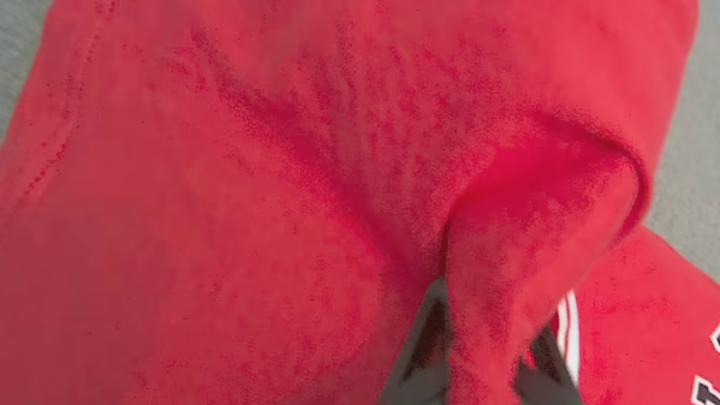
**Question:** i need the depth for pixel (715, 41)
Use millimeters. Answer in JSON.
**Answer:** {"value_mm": 317}

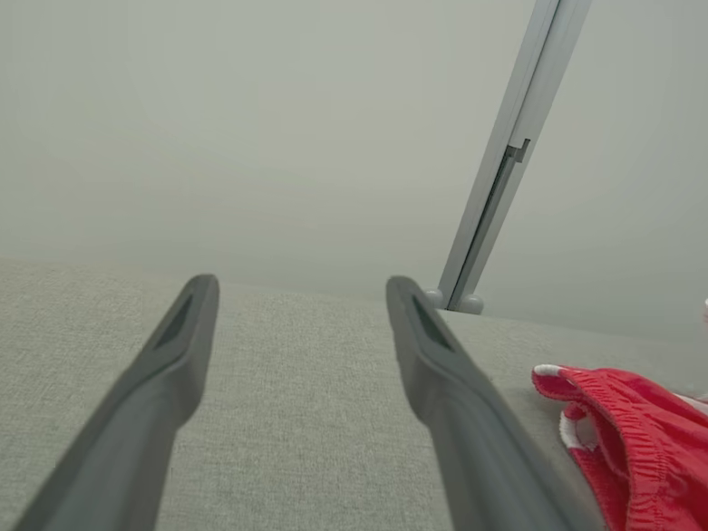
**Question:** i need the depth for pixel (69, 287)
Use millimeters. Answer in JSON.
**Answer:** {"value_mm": 361}

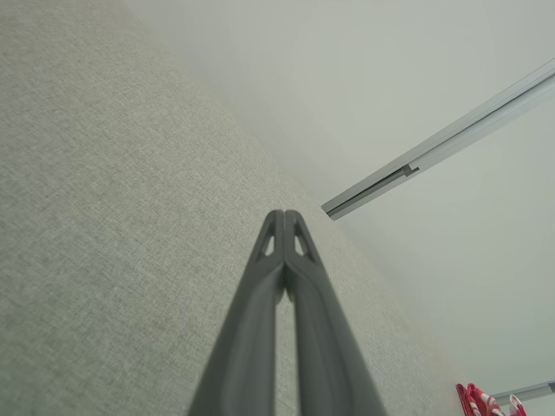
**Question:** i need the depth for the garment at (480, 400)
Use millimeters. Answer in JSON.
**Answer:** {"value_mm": 448}

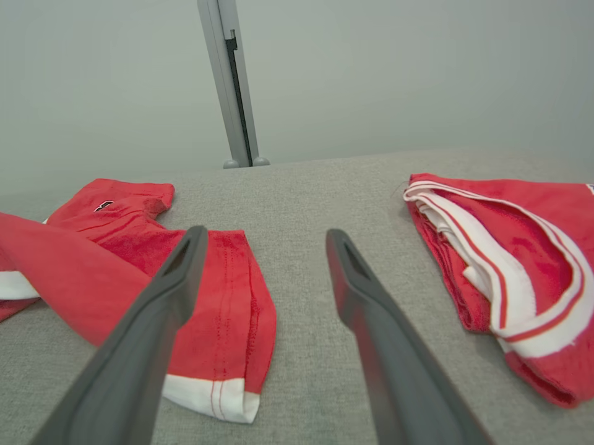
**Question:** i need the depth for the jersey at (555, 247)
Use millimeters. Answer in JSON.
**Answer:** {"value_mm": 202}

